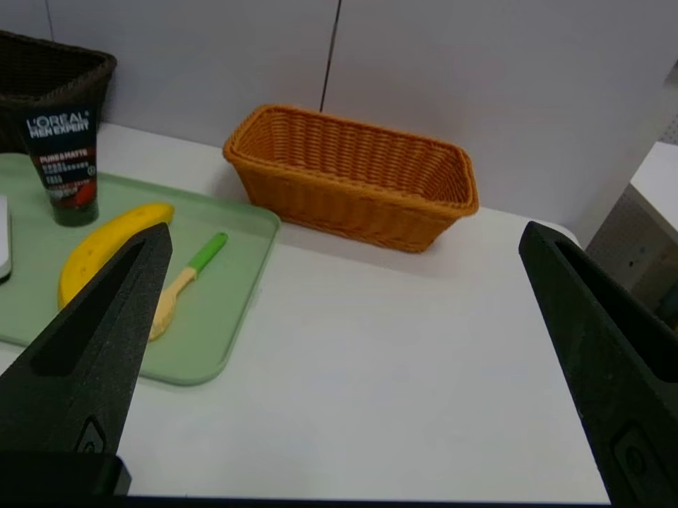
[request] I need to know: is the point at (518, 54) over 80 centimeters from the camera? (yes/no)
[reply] no
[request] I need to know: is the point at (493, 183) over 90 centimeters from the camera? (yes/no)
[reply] no
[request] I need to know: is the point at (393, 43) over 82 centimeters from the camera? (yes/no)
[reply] no
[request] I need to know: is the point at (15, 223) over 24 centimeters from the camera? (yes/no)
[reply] yes
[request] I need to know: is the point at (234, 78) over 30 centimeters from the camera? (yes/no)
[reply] yes
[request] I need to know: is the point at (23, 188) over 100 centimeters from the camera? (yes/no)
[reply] no
